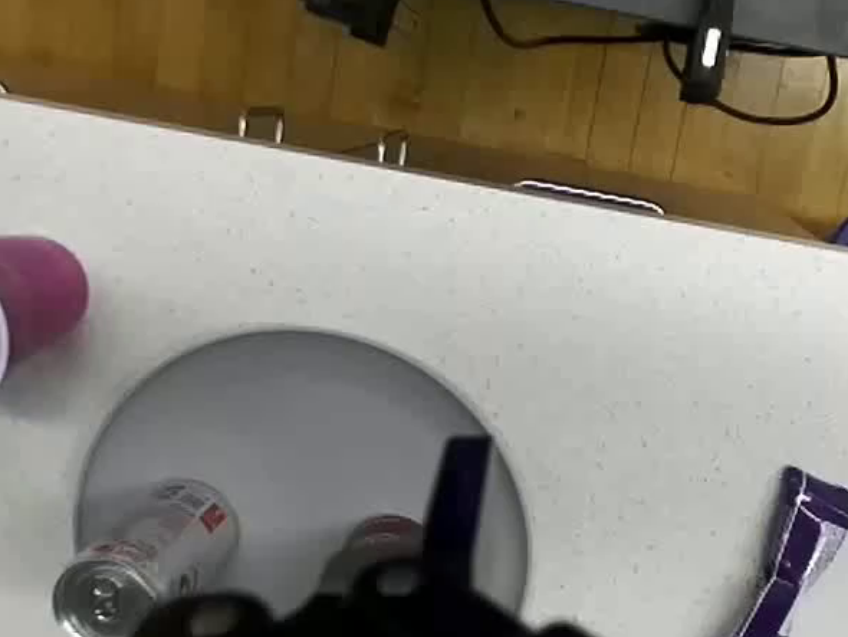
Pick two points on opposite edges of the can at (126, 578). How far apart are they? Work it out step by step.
Real size ~ 10.7 cm
Edge pixels: (63, 629), (226, 500)
Apparent size = sqrt((226 - 63)**2 + (629 - 500)**2) = 208 px
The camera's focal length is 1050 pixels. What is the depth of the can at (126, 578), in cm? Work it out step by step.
Depth = focal length * real size / apparent size = 1050 * 10.7 / 208 = 54.0 cm
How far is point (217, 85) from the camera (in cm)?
141.2
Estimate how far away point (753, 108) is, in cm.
139.3
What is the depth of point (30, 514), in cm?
62.2
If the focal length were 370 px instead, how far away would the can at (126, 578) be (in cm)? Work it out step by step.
Depth = focal length * real size / apparent size = 370 * 10.7 / 208 = 19.0 cm
